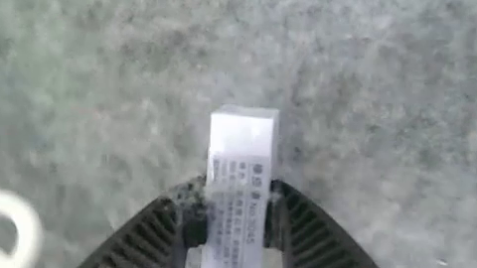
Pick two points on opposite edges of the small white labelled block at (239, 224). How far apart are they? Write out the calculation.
Real span ≈ 1.6 cm
Edge pixels: (206, 221), (264, 227)
Span in the image = √((264 - 206)² + (227 - 221)²) = 58 px
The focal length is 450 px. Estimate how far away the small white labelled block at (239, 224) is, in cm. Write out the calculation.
Depth = focal length × real span / span in the image = 450 × 1.6 / 58 = 12.4 cm
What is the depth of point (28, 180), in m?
0.16
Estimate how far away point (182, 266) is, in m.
0.11
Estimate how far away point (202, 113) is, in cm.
14.8
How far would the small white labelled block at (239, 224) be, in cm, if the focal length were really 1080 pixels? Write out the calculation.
Depth = focal length × real span / span in the image = 1080 × 1.6 / 58 = 29.8 cm
